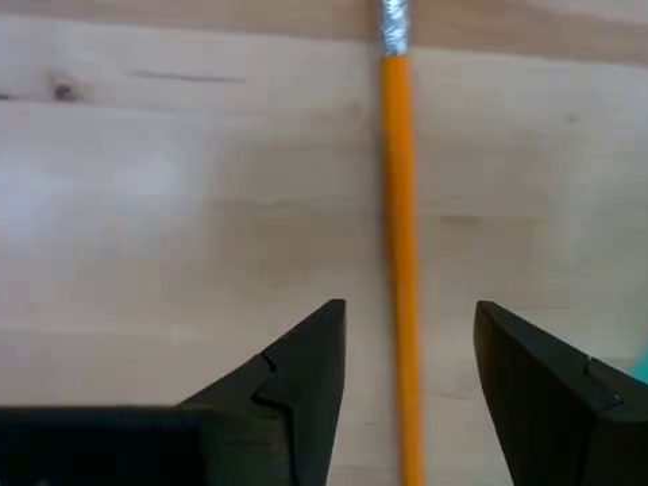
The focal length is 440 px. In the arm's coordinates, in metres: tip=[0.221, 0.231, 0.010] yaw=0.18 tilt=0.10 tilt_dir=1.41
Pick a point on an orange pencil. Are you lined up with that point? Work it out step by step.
Orange pencil: at (397, 128)
Going straight down, the gripper lands at: (410, 293)
Gap right in the image ≈ -0.004 m
Gap up in the image ≈ 0.047 m
Image right, in the arm's axes = (cos(yaw), sin(yaw)) = (cos(0.18), sin(0.18)) = (0.984, 0.179)
Image up, in the arm's axes = (-sin(yaw), cos(yaw)) = (-0.179, 0.984)
Move = gap right * image right + gap up * image up = -0.004 * (0.984, 0.179) + 0.047 * (-0.179, 0.984) = (-0.012, 0.046) m
Goal = tip + move = (0.221, 0.231) + (-0.012, 0.046) = (0.209, 0.277) m
Distance to move = sqrt((-0.012)^2 + 0.046^2) = 0.048 m
Lined up (within 0.02 m)? 0.048 >= 0.02, so no
